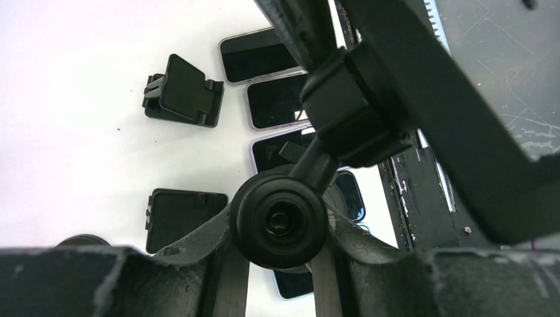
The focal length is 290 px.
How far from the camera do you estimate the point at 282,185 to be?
8.2 cm

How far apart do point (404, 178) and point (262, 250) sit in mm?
384

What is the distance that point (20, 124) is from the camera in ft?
1.48

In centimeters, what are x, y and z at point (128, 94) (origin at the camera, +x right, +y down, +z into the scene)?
(-24.6, -10.3, 44.7)

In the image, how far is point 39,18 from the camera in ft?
1.53

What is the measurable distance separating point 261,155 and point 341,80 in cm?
34.8

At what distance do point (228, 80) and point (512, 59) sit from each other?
0.42m

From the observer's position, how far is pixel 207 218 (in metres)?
0.39

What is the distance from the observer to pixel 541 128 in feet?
1.33

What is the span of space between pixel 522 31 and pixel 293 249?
0.54 metres

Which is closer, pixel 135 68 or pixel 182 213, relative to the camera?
pixel 182 213

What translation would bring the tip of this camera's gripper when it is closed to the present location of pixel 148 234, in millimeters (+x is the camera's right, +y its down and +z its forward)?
(-148, 64, 163)

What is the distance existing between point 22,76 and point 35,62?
3.1 centimetres

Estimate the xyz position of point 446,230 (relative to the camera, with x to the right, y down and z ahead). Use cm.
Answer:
(22.9, 10.1, 40.0)

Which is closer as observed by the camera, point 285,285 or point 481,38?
point 285,285

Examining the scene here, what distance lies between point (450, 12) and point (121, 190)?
1.875ft

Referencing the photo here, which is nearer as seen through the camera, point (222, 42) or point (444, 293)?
point (444, 293)

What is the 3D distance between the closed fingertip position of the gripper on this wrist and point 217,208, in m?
0.28

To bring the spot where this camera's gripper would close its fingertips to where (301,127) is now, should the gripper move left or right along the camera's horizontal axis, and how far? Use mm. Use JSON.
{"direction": "right", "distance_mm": 27}

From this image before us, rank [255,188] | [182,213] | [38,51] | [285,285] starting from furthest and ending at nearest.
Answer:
1. [38,51]
2. [285,285]
3. [182,213]
4. [255,188]

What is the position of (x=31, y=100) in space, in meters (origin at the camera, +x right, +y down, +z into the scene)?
(-0.407, -0.094, 0.454)

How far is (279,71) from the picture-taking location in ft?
1.41

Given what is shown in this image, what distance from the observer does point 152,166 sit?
434mm

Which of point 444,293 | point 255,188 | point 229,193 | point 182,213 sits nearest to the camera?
point 444,293

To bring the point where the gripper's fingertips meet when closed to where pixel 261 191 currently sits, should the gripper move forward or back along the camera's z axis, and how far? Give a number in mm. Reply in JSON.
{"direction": "back", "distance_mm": 68}

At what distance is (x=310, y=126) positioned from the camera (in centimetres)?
42.0

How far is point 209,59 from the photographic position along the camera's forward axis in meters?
0.45
